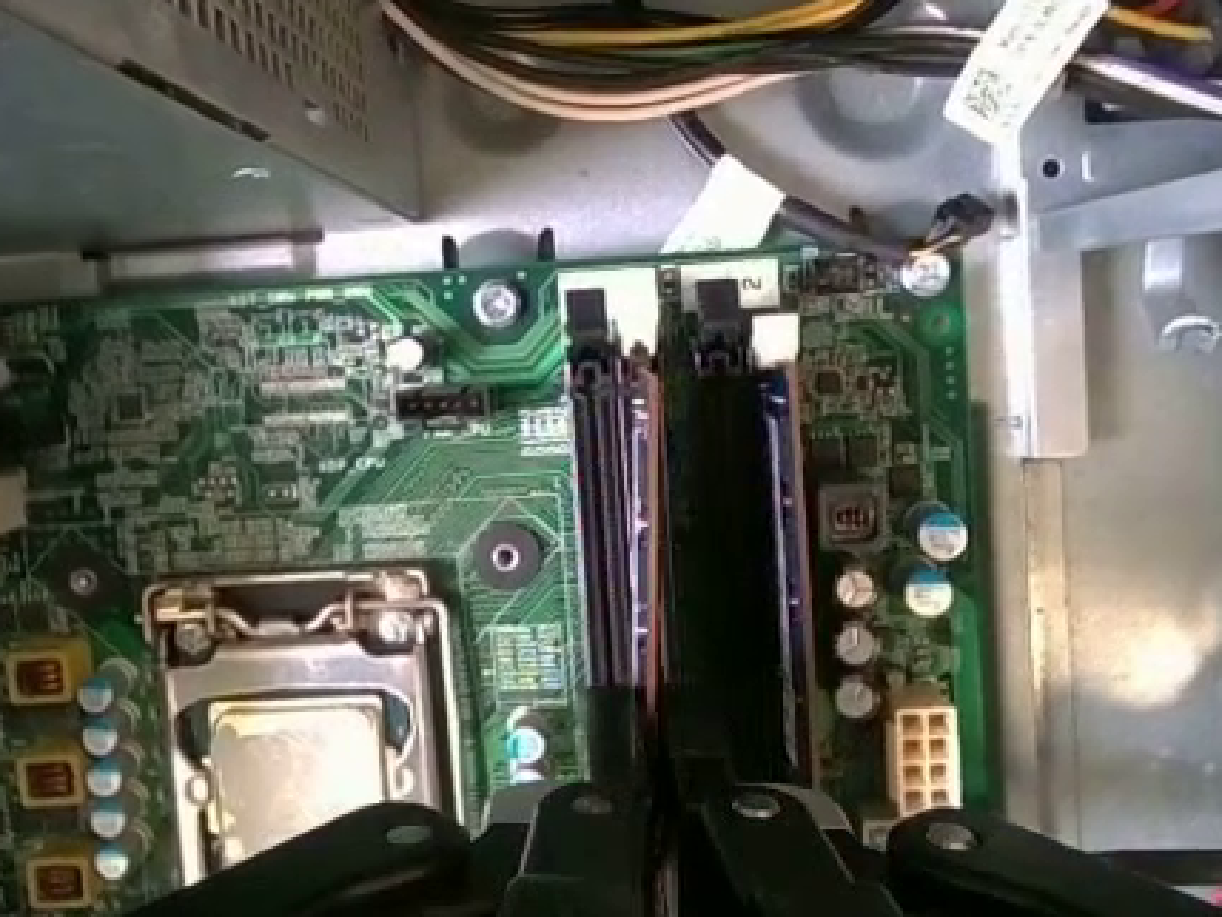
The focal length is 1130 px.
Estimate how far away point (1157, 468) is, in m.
0.206
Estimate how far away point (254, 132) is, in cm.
10.7
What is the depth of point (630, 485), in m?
0.182
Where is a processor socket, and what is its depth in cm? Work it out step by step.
Pixel: (311, 699)
Opposite edges: (172, 732), (454, 692)
Span in pixels = √((454 - 172)² + (732 - 692)²) = 285 px
Physical span ≈ 4.9 cm
Distance from the camera = focal length × physical span / span in pixels = 1130 × 4.9 / 285 = 19.4 cm
